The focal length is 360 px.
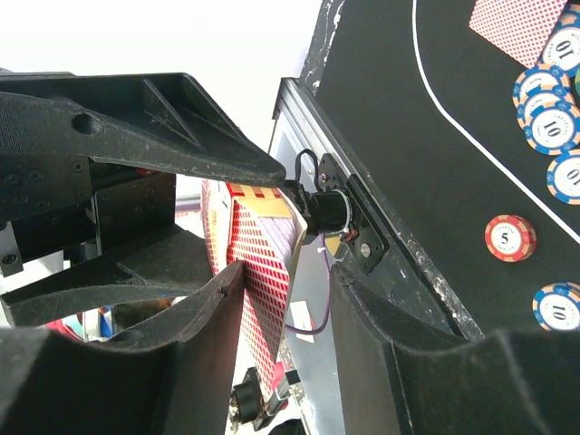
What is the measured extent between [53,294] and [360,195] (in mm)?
412

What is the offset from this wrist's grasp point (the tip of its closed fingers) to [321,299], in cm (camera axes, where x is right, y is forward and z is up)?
(5.9, 51.5, -12.7)

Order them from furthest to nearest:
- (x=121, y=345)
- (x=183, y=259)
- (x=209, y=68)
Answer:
(x=209, y=68) > (x=183, y=259) > (x=121, y=345)

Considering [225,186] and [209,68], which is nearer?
[225,186]

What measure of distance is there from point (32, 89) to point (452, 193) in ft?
1.15

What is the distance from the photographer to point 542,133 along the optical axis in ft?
0.88

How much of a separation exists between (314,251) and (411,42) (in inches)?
15.29

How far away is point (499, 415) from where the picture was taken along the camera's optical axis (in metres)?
0.04

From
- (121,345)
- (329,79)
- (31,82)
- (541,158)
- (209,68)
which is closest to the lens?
(121,345)

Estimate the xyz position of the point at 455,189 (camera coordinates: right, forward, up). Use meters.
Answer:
(0.167, 0.358, 0.032)

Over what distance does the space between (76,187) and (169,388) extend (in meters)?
0.14

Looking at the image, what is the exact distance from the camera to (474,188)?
0.34 m

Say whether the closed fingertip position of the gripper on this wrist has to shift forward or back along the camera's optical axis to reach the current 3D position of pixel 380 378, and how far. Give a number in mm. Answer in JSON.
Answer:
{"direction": "back", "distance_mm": 81}

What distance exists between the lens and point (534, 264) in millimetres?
293

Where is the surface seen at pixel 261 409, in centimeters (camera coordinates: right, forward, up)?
(-8.4, 102.0, -54.3)

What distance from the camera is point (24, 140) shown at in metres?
0.13

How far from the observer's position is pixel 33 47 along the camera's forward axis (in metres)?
0.51

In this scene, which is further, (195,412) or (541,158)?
(541,158)

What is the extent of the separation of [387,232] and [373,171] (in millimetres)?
83

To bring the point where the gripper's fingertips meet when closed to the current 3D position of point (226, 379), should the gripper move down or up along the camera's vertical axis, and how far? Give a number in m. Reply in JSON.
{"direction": "down", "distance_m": 0.028}

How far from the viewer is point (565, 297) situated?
0.861 feet

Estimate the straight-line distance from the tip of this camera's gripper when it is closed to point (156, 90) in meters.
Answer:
0.10

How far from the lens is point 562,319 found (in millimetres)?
266

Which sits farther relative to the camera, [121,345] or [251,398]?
[251,398]

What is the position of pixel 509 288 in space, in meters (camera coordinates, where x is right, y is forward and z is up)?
(0.197, 0.316, -0.061)

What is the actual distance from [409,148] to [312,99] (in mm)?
254

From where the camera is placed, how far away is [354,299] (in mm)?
100
